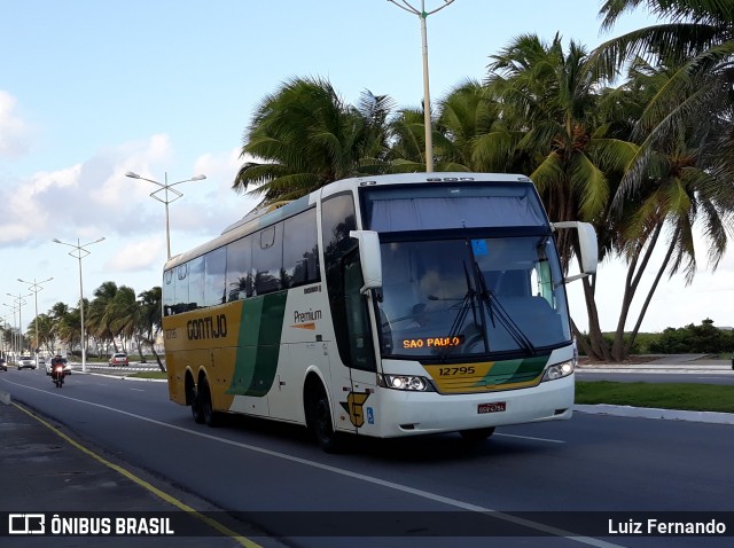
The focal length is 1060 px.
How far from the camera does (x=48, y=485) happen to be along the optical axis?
12406mm

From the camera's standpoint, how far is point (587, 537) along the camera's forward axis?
803 cm

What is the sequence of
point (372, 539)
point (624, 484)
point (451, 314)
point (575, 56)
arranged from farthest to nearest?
point (575, 56)
point (451, 314)
point (624, 484)
point (372, 539)

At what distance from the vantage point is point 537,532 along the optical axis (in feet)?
27.4

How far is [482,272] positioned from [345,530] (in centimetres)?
476

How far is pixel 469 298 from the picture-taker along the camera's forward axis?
498 inches

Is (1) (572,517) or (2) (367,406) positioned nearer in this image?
(1) (572,517)

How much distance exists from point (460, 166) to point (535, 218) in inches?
1052

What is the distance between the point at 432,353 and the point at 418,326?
1.26 feet

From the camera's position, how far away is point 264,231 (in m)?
17.6

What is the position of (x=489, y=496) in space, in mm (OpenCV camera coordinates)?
(1185, 2165, 10242)

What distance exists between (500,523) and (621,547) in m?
1.39

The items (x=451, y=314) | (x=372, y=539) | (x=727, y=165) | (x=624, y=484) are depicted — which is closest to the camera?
(x=372, y=539)

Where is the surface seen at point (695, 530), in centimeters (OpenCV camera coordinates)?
(254, 198, 816)

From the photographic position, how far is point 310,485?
11.8 metres

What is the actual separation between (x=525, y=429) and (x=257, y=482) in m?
6.00

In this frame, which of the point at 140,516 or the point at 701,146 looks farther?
the point at 701,146

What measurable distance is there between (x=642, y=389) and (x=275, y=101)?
743 inches

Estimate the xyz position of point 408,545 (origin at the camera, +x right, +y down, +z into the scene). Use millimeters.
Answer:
(321, 2080, 8094)

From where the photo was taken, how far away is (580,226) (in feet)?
43.7

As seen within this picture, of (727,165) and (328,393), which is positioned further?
(727,165)

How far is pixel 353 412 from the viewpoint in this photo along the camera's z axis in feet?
44.0

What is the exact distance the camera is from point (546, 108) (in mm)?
38719
